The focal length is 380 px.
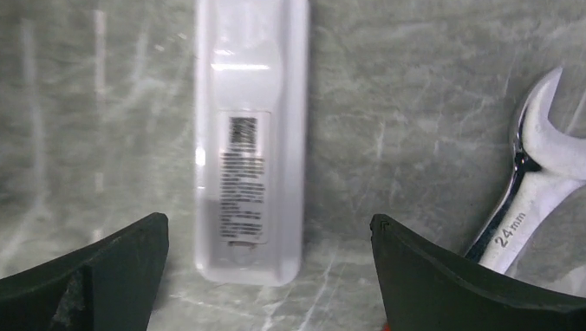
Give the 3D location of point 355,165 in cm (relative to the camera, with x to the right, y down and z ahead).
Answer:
(2.9, 0.0, 17.6)

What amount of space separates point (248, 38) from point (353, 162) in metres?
0.072

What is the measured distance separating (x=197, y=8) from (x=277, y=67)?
4.4 centimetres

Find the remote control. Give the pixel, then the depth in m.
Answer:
(251,132), 0.161 m

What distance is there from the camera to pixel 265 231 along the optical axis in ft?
0.544

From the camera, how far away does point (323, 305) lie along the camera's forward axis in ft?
0.599

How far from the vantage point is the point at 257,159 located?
0.162 m

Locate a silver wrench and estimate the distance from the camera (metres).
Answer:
[550,165], 0.159 metres

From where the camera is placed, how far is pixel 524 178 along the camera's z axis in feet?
0.533

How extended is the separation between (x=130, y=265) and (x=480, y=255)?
5.66 inches

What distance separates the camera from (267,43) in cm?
15.8

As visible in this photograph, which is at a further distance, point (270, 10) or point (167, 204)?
point (167, 204)

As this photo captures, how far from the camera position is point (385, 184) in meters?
0.175

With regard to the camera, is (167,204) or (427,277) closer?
(427,277)

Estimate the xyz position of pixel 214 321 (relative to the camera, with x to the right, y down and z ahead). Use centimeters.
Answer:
(-4.0, 8.0, 18.9)

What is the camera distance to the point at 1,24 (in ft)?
0.616

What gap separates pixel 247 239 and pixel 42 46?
0.470 ft

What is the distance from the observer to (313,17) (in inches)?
6.77

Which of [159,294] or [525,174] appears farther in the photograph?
[159,294]
